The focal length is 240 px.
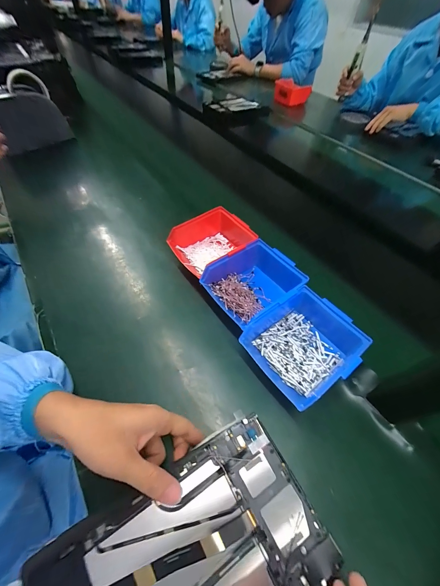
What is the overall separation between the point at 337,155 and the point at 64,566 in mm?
1302

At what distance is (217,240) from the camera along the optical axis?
517mm

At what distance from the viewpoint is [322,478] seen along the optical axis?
28.8cm

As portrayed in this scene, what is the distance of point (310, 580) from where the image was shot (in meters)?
0.216

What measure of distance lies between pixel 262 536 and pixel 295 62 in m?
1.625

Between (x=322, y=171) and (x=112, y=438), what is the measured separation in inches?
49.15

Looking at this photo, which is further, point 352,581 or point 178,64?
point 178,64

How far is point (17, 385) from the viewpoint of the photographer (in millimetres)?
248

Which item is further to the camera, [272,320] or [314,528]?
[272,320]

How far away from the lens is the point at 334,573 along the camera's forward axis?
0.721 feet

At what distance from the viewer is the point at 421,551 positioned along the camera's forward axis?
266mm

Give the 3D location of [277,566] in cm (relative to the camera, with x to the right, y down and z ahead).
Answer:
(5.4, 25.3, 22.1)

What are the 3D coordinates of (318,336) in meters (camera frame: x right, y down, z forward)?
(0.160, 0.070, 0.388)

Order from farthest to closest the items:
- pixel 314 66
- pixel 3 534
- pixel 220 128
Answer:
pixel 314 66
pixel 220 128
pixel 3 534

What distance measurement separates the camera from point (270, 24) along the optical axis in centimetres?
116.6

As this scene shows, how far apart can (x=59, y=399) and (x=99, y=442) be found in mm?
64

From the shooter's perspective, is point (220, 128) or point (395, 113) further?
point (220, 128)

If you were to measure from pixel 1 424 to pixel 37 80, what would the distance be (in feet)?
3.032

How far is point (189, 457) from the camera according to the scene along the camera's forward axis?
253 millimetres

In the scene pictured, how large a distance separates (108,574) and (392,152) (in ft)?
4.154

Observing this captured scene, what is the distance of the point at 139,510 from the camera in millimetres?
229

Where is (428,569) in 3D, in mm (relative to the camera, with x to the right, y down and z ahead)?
(221, 293, 253)

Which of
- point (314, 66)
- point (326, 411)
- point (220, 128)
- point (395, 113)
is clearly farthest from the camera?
point (314, 66)
